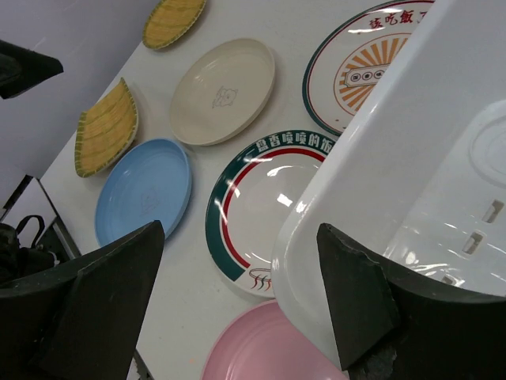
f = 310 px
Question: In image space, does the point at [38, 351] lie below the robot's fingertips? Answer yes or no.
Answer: yes

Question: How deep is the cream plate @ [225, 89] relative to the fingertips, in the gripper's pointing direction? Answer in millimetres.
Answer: about 371 millimetres

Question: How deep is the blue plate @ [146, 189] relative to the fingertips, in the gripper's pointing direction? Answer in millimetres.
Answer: about 244 millimetres

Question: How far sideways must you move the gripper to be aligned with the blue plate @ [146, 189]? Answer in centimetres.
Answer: left by 17.0 centimetres

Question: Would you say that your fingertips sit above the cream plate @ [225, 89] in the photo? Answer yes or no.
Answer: no

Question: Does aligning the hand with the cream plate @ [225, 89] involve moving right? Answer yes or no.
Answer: no

